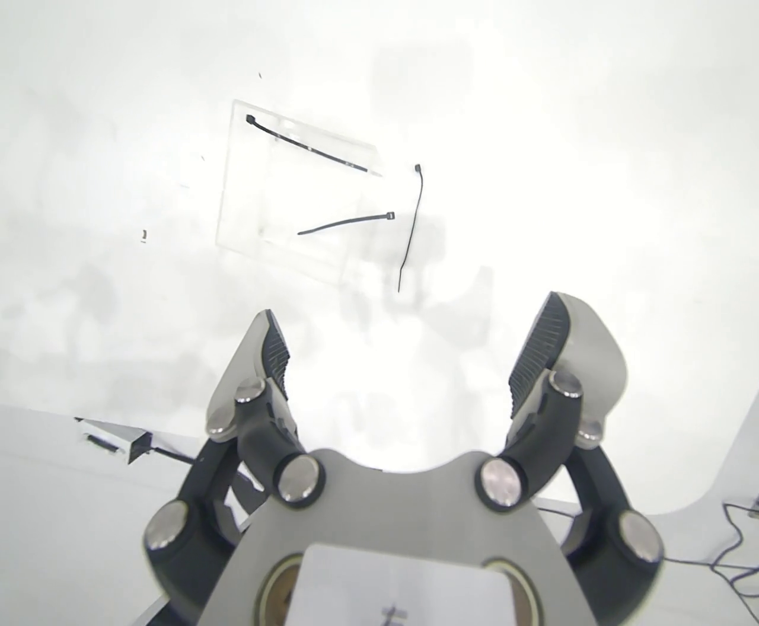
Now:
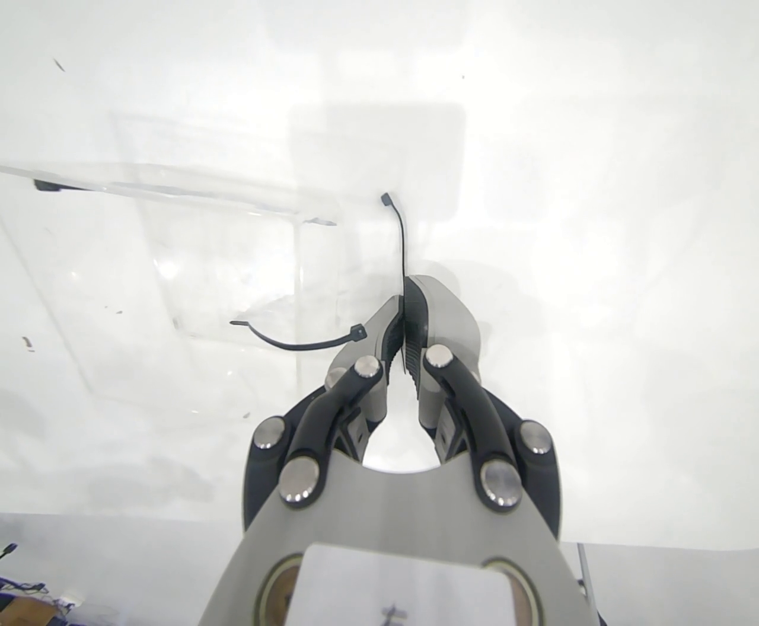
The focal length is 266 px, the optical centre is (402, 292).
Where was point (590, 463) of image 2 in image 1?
hidden
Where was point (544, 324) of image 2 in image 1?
[501, 263]
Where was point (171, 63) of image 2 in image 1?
[321, 82]
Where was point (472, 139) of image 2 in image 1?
[466, 141]
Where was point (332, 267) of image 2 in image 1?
[375, 205]
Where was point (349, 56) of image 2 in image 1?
[411, 93]
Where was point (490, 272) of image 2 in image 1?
[469, 221]
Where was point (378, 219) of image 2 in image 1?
[408, 177]
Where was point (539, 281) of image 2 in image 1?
[498, 231]
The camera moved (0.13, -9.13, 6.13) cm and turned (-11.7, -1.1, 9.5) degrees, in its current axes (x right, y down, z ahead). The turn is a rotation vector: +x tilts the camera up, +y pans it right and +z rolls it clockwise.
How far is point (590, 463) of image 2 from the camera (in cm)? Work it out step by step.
Match in image 1: hidden, so can't triangulate
Estimated depth ≈ 17.4 cm
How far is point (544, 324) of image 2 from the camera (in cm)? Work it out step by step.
Match in image 1: (501, 263)
Lens distortion: small
Without the rotation = (501, 263) rotated by (11.7, 1.1, -9.5) degrees = (501, 188)
Parallax in y = 188 − 324 = -136 px
Pixels from centre = 188 − 292 = -104 px
Depth = (focal length × move down − pixels from centre × move ahead) / parallax = (266 × (-9.13) − (-104) × 6.13) / (-136) = (-2428.58 − (-637.52)) / (-136) = -1791.06 / (-136) = 13.2 cm
